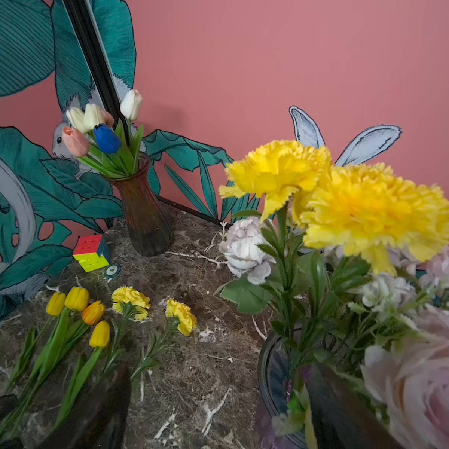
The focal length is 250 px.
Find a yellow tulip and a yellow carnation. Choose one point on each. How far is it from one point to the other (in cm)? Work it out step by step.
Yellow tulip: pixel (102, 332), depth ≈ 46.1 cm
Yellow carnation: pixel (177, 309), depth ≈ 44.9 cm
Offset in the image plane ≈ 14.6 cm
Depth offset = 46.1 - 44.9 = 1.2 cm
Distance = sqrt(offset in the image plane^2 + depth offset^2) = sqrt(14.6^2 + 1.2^2) = 14.6 cm
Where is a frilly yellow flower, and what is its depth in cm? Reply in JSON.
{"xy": [281, 169], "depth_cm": 14.9}
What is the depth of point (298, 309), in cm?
20.7
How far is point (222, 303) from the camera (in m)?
0.510
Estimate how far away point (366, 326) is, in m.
0.167
